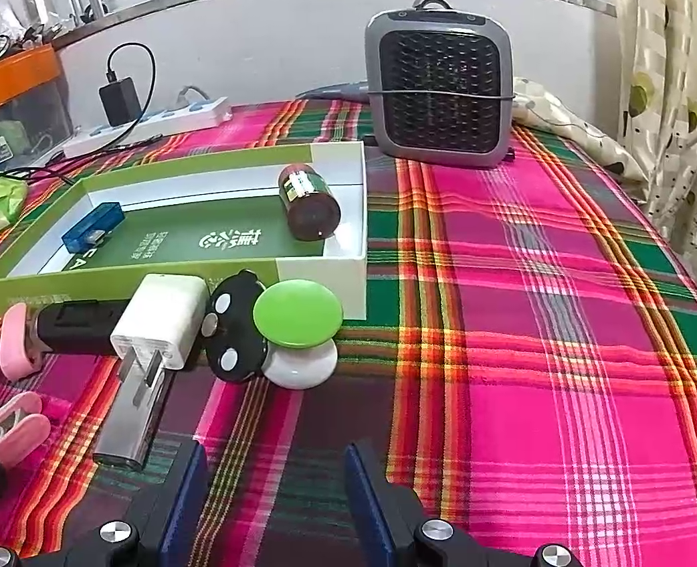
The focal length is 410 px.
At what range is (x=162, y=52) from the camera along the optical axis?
61.4 cm

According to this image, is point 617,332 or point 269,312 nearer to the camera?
point 269,312

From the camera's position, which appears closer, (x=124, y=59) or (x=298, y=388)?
(x=298, y=388)

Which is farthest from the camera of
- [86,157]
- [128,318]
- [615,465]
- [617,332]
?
[86,157]

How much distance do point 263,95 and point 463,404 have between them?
67.2 centimetres

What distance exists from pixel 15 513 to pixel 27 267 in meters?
0.191

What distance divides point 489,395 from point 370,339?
2.30 inches

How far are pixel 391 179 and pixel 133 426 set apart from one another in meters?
0.253

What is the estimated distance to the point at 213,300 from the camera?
6.88 inches

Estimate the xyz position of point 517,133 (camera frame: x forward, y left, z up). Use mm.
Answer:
(434, -202, 179)

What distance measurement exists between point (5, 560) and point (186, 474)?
5.0 cm

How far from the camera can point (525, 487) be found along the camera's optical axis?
4.90 inches

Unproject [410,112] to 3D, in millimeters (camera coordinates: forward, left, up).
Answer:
(310, -54, 138)

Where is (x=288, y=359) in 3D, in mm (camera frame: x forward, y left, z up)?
(153, 23, -29)

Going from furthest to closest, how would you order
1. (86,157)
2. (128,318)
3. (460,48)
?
(86,157), (460,48), (128,318)

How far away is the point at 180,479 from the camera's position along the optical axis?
8.4 centimetres

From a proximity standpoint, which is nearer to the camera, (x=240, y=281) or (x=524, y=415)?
(x=524, y=415)

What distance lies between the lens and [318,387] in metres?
0.163

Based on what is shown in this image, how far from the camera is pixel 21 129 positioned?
1.721 ft

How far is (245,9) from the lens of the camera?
0.577 metres

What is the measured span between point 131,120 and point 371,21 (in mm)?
386

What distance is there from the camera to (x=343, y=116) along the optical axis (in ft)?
1.563

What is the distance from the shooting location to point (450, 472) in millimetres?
131
